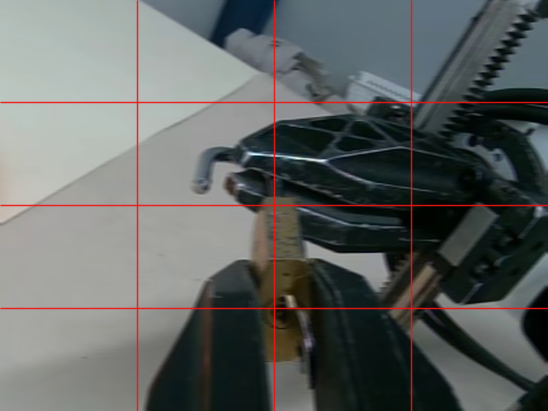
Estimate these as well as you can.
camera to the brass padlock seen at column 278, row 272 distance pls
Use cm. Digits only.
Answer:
9.4
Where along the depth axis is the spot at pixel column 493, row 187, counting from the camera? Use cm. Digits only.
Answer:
14.2
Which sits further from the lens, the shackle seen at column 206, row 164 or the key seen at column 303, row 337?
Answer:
shackle
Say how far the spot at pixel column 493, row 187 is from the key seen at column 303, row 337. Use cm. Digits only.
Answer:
8.1
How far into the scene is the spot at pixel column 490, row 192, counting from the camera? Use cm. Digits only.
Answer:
14.2
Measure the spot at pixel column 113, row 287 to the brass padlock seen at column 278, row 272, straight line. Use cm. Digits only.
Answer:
20.3
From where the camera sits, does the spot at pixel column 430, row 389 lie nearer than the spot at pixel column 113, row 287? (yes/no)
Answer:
yes
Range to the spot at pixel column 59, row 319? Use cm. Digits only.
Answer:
24.0
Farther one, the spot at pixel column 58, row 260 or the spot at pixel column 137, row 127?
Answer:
spot at pixel column 137, row 127
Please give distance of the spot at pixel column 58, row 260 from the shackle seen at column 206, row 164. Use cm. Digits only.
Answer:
16.5
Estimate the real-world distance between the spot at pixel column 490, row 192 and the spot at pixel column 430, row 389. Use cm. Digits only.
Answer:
8.8
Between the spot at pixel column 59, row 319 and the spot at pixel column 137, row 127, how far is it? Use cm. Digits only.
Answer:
21.9
